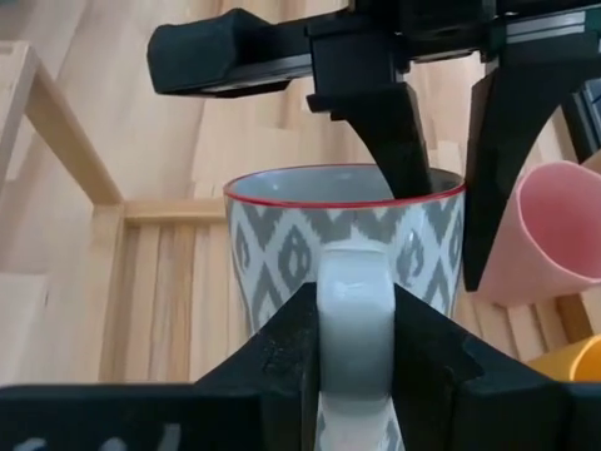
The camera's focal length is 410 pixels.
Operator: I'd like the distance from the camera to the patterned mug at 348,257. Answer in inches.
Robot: around 4.1 inches
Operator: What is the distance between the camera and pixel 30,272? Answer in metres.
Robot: around 0.308 metres
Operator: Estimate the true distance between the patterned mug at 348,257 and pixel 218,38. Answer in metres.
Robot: around 0.076 metres
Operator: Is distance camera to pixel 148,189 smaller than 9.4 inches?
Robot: no
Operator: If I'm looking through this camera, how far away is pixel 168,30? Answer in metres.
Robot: around 0.127 metres
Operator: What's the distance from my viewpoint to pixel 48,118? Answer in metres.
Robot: around 0.220 metres
